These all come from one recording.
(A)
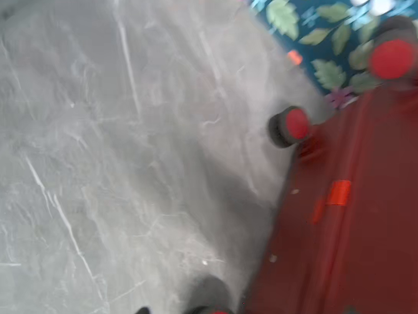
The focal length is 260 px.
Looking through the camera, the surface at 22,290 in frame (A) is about 24.1 cm away.
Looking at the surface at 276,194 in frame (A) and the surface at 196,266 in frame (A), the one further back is the surface at 276,194 in frame (A).
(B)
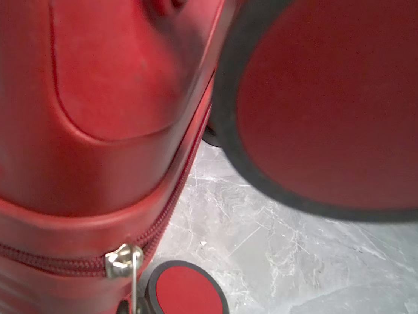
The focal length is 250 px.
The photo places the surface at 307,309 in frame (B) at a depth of 25.7 cm.
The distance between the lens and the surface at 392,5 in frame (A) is 39.3 cm.
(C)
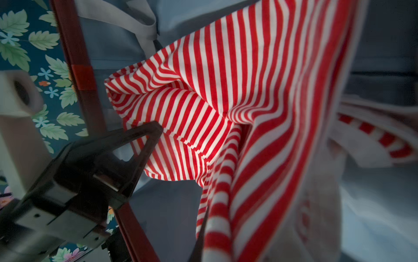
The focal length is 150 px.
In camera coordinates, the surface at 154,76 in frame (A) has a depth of 35.6 cm.
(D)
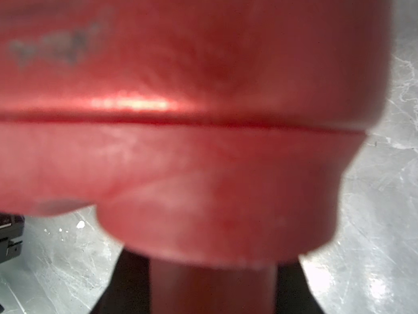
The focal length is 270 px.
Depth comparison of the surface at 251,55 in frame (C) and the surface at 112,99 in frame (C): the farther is the surface at 112,99 in frame (C).
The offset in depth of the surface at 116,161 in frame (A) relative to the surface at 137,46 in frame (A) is -5.4 cm.
